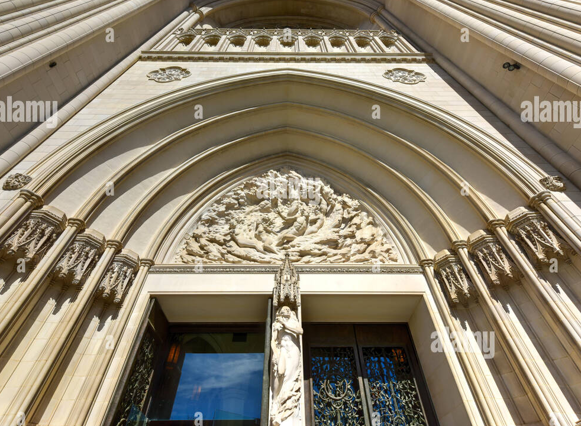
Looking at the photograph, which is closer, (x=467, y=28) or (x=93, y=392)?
(x=93, y=392)

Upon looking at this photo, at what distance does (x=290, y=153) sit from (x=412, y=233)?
348 cm

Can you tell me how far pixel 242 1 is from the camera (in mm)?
13943

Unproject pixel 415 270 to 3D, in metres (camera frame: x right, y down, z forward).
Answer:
(2.07, 0.96, 5.43)

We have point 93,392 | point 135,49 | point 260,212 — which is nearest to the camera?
point 93,392

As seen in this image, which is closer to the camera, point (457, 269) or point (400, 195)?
point (457, 269)

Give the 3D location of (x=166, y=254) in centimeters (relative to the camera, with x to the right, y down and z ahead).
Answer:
(-216, 73, 569)

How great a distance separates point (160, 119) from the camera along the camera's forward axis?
6.36m

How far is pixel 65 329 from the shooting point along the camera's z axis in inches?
152

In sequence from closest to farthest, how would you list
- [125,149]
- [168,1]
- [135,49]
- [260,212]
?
[125,149] → [260,212] → [135,49] → [168,1]

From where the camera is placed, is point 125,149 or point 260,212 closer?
point 125,149

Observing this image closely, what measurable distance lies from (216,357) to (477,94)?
22.3 ft

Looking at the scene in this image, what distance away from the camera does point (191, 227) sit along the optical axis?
20.7ft

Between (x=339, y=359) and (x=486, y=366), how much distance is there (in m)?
2.06

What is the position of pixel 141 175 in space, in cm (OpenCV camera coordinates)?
(-272, -67, 598)

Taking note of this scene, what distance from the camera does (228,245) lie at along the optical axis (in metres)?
6.11

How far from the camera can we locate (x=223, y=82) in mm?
6908

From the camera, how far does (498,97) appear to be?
620 cm

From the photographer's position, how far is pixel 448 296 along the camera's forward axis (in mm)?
4909

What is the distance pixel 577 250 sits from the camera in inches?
148

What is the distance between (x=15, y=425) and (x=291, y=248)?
4259 mm

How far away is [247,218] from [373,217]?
2.57 meters

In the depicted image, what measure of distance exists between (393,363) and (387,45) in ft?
27.7
